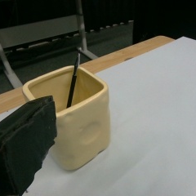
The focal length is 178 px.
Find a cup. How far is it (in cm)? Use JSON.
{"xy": [76, 122], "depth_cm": 19.0}
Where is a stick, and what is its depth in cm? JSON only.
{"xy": [73, 82], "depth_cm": 24.0}
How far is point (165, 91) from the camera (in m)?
0.390
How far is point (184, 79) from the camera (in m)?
0.428
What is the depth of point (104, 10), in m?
2.368
